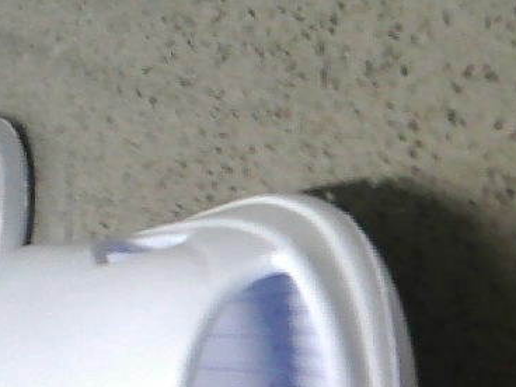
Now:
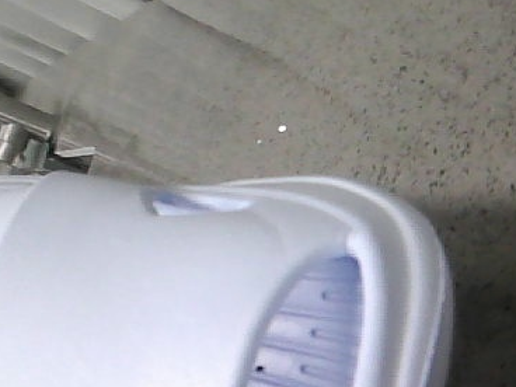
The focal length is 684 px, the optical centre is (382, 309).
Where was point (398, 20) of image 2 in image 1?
out of view
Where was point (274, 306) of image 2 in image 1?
moved
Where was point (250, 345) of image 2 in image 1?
moved
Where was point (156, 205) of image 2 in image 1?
moved
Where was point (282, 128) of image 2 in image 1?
out of view
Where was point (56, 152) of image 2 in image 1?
out of view
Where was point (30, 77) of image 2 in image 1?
out of view
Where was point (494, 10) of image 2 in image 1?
out of view
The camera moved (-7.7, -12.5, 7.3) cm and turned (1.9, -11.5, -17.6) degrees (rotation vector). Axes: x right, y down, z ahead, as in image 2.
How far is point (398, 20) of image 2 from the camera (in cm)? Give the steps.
Same point in image 1: out of view, so can't triangulate
Depth by eye ≈ 34.9 cm
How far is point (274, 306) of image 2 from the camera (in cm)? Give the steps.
Same point in image 1: it moved, so can't triangulate
Depth by eye ≈ 12.3 cm
